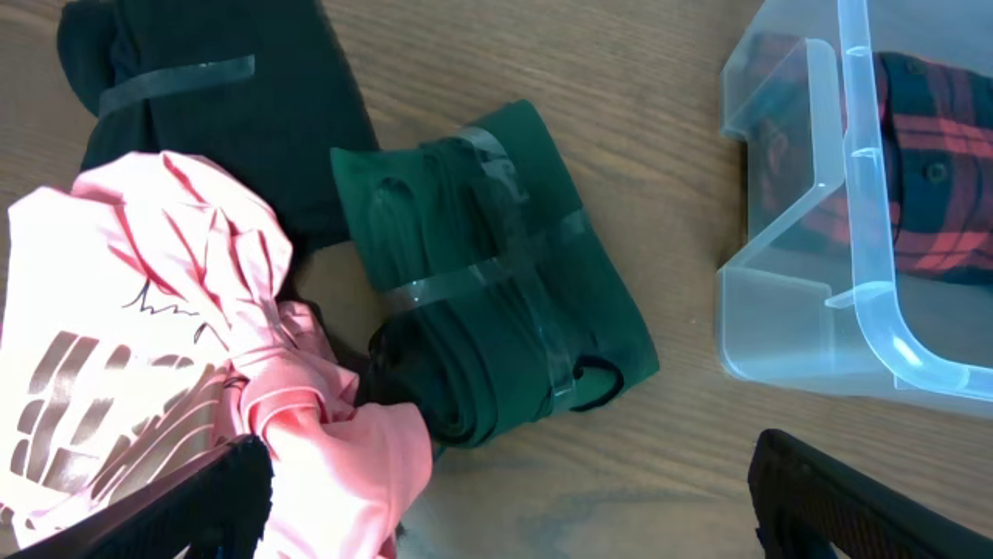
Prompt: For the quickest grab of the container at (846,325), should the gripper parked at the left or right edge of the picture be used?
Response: Right

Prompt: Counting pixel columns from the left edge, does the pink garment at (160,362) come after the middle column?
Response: No

